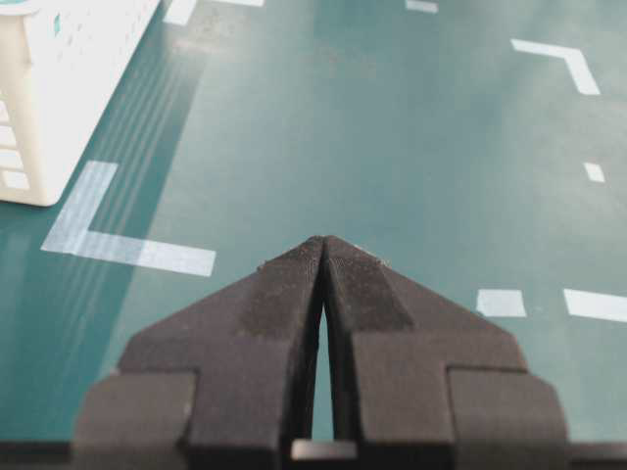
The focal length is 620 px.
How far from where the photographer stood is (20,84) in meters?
0.279

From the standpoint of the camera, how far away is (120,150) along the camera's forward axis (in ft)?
1.240

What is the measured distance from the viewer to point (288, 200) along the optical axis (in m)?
0.369

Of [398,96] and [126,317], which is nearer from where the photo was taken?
[126,317]

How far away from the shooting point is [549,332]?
0.328 meters

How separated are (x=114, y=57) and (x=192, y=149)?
83 mm

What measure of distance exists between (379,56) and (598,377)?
0.969 ft

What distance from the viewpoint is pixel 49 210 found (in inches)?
13.24

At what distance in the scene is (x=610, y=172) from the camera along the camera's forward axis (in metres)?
0.433

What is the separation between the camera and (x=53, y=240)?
32.3 centimetres

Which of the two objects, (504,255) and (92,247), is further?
(504,255)

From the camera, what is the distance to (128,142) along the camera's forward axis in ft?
1.260

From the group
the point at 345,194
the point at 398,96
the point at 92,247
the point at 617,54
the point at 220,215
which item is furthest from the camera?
the point at 617,54

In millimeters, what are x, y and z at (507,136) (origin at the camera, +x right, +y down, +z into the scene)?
(147, -67, 445)

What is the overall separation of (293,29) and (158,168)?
0.201 m

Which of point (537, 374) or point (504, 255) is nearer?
point (537, 374)

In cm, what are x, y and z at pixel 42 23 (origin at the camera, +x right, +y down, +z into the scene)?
(-11.3, -9.0, 26.9)

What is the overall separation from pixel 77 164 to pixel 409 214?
19.7 centimetres

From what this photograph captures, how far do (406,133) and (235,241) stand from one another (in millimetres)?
158

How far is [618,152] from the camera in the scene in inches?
17.75

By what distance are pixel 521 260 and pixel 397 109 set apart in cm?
14.9

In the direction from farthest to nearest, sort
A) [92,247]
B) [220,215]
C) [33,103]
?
[220,215] > [92,247] > [33,103]

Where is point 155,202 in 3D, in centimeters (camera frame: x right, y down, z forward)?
(-8.3, -1.6, 35.2)
